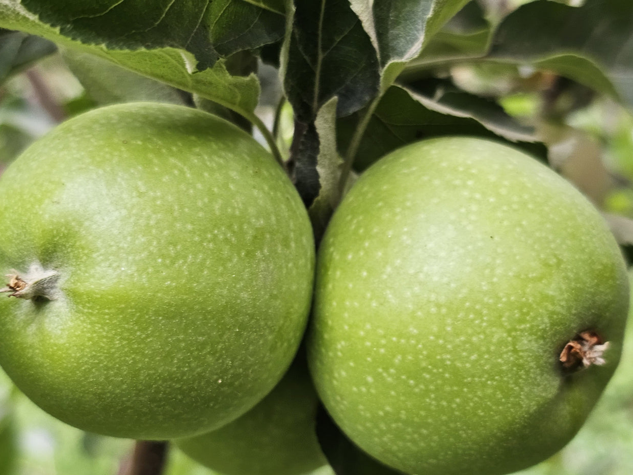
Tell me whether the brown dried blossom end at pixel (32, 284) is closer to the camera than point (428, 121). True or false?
true
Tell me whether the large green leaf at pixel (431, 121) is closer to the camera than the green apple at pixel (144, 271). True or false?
false
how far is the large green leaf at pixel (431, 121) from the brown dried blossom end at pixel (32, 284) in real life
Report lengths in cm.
~10.0 cm
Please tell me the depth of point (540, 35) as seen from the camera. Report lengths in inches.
~11.3 in
